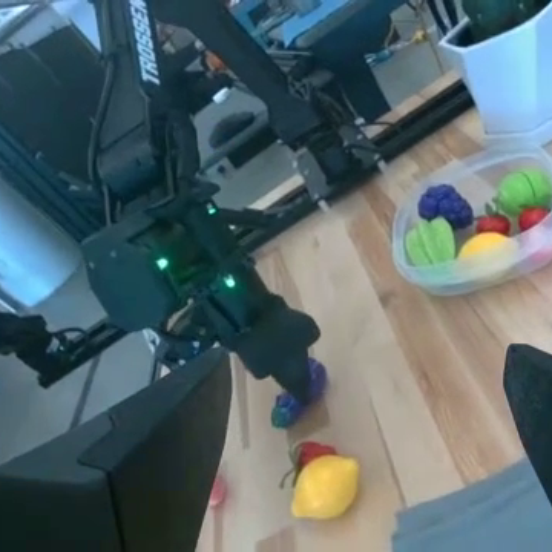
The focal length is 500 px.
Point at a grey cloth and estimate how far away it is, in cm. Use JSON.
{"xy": [496, 515], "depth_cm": 30.8}
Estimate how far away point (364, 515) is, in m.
0.370
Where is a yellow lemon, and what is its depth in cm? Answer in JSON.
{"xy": [325, 491], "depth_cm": 36.0}
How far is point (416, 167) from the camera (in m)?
0.702
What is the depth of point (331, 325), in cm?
55.3
